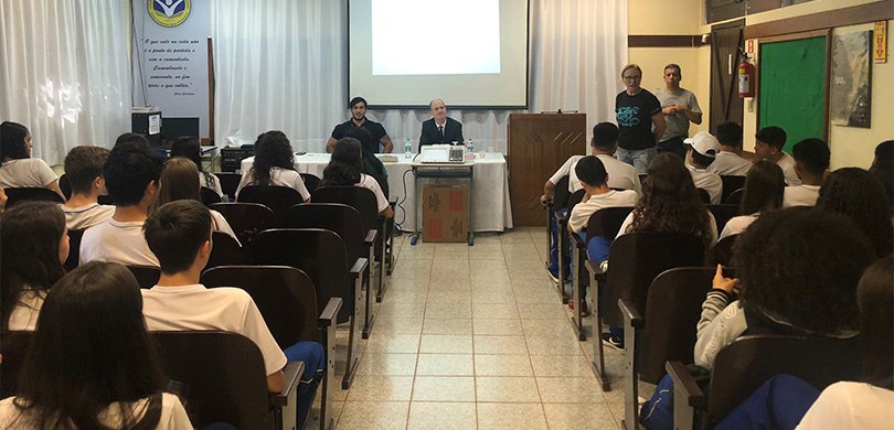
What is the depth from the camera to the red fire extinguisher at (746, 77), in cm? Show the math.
Opposite edges: (746, 57), (745, 98)
True size across the view ≈ 37.5 cm
Apparent size = sqrt((746 - 745)^2 + (98 - 57)^2) = 41 px
Focal length ≈ 850 px
Distance from the camera = focal length * true size / apparent size = 850 * 37.5 / 41 = 777.4 cm
